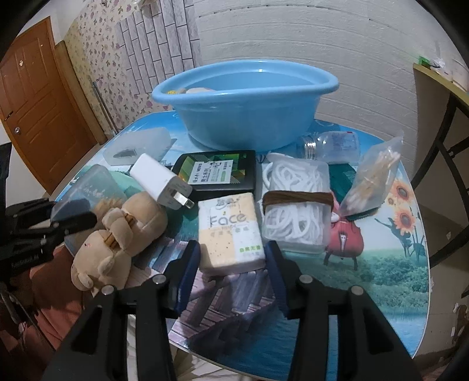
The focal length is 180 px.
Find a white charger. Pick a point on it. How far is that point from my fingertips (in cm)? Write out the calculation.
Where the fingertips would meet: at (233, 247), depth ≈ 12.9 cm
White charger: at (170, 191), depth ≈ 13.3 cm
Ahead = object depth − fingertip depth = 13.3 − 12.9 = 0.4 cm
Right of the fingertips ≈ -4.9 cm
Down from the fingertips ≈ -4.2 cm
Distance = √(ahead² + right² + down²) = √(0.4² + (-4.9)² + (-4.2)²) = 6.5 cm
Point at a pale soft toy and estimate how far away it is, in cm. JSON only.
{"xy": [103, 259], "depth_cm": 9.9}
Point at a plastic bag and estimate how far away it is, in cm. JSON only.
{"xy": [377, 170], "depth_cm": 11.1}
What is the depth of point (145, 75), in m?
0.823
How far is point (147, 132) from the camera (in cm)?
25.0
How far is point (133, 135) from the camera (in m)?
0.253
